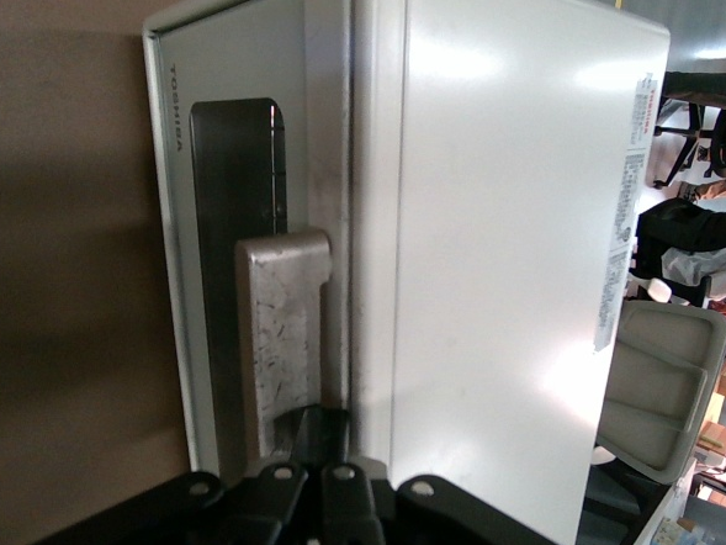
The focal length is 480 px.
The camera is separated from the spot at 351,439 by 16 centimeters.
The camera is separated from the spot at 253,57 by 17 centimeters.
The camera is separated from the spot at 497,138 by 16 centimeters.
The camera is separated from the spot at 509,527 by 9 centimeters.
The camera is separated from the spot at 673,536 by 176 centimeters.
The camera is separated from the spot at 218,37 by 19 centimeters.
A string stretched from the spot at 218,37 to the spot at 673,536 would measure 225 centimeters.
